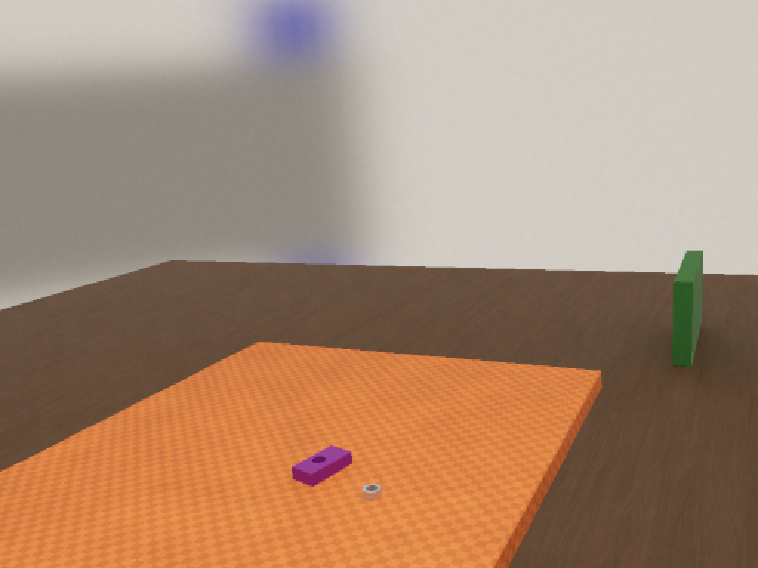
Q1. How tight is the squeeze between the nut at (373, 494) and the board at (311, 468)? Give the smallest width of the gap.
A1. Approx. 6.1 cm

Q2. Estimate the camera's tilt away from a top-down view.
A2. Approx. 77 deg

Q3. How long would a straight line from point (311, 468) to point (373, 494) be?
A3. Approx. 9.1 cm

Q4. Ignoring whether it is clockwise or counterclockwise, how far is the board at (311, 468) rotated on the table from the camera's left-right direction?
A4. Approx. 50 deg

